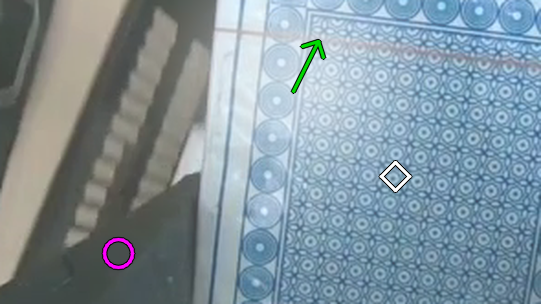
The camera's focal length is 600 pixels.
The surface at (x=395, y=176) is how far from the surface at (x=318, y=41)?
2.3cm
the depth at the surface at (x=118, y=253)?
7.8cm
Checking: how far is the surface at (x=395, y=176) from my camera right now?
8.6cm
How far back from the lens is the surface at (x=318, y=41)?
8.4cm
